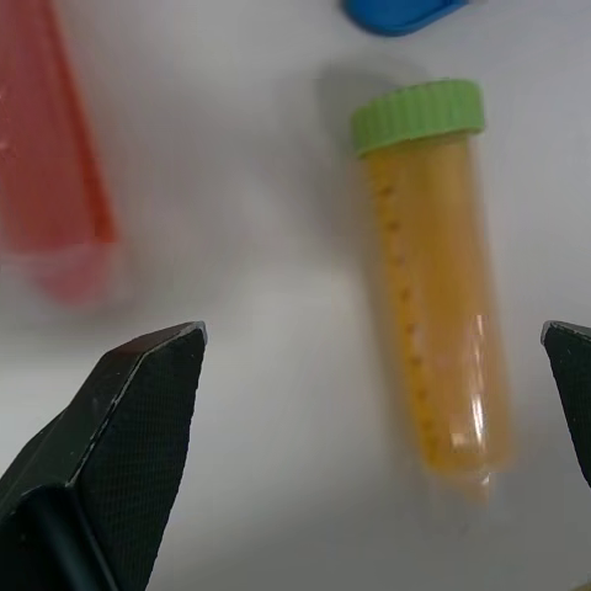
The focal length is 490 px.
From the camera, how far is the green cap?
I'd estimate 11.5 cm.
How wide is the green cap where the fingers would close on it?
Just about 1.2 cm.
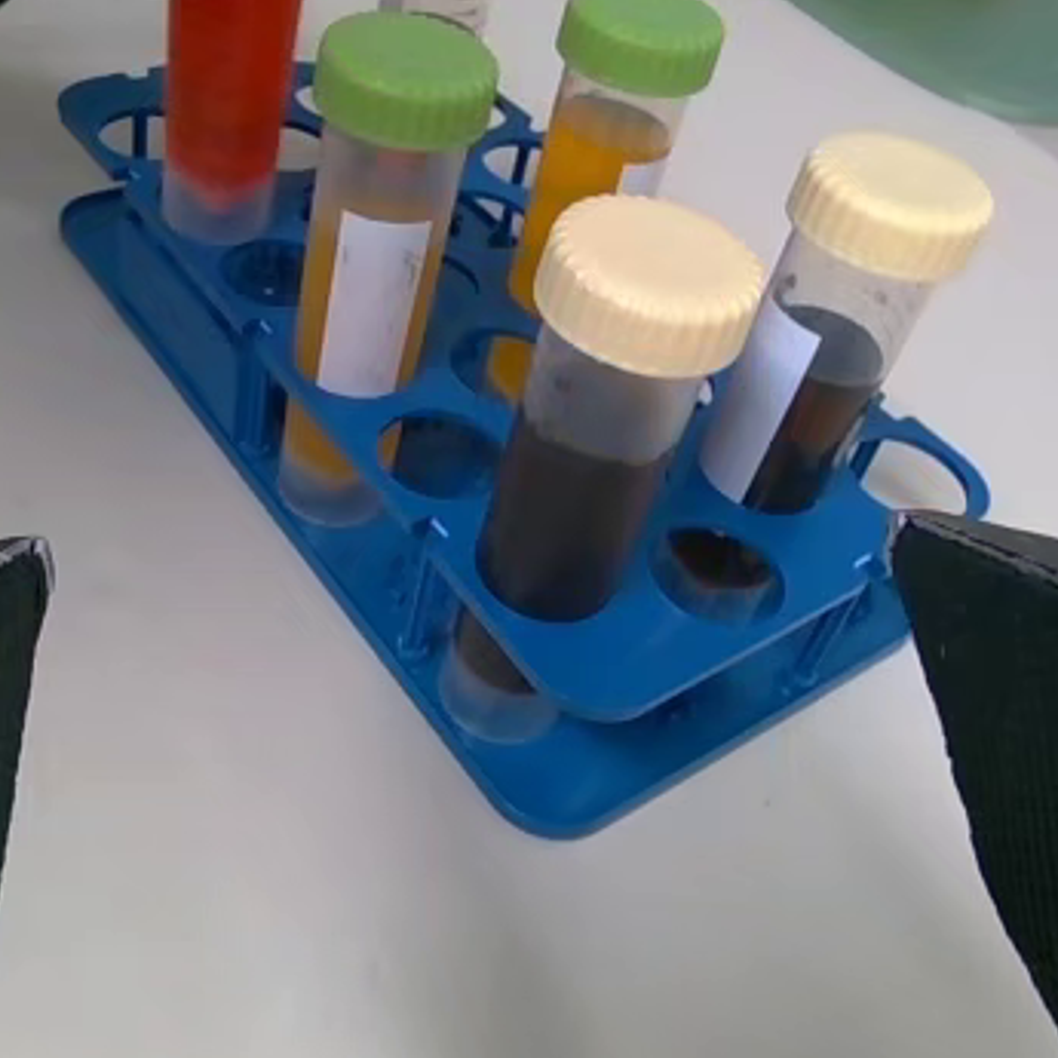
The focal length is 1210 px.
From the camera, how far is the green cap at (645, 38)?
I'd estimate 24.5 cm.
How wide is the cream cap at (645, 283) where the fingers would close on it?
Just about 3.2 cm.
